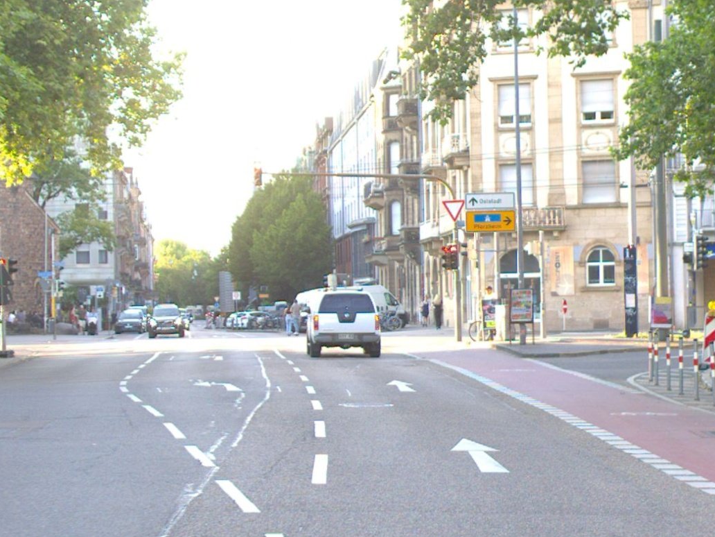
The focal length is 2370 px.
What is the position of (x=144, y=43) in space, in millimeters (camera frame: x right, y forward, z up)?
(-5711, 64042, 6000)

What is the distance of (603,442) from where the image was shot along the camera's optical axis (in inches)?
1014

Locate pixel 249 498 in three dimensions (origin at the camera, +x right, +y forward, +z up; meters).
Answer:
(-0.83, 18.25, -1.75)

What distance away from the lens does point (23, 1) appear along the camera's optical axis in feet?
170

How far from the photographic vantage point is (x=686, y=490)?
19.6 meters

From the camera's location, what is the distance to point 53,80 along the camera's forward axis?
57.0 metres

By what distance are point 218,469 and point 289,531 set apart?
5.37 meters

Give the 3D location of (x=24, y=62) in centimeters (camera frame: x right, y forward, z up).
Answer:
(-770, 5519, 472)

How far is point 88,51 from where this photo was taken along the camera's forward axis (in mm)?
63883

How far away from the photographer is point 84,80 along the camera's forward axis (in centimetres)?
6712

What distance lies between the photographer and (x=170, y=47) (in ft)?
247

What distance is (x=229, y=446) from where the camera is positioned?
2443 cm

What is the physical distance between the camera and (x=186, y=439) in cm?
2587
